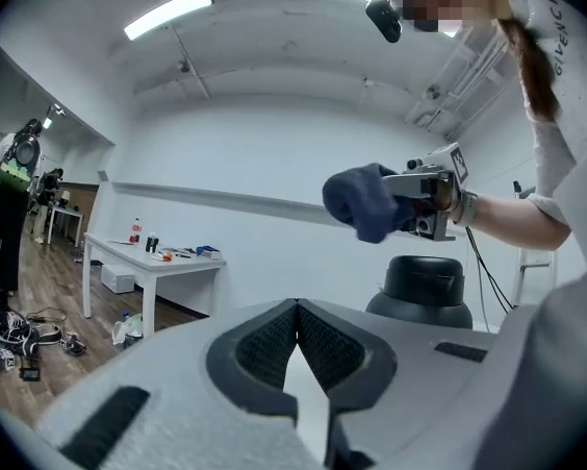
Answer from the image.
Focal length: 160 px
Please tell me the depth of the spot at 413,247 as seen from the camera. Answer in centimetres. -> 164.8 centimetres
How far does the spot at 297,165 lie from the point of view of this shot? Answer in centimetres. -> 168.8 centimetres
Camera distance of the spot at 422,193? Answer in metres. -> 0.168 metres
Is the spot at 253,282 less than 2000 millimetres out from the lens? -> yes
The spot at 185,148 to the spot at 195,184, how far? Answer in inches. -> 25.8 inches
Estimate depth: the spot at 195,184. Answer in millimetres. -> 1711 millimetres
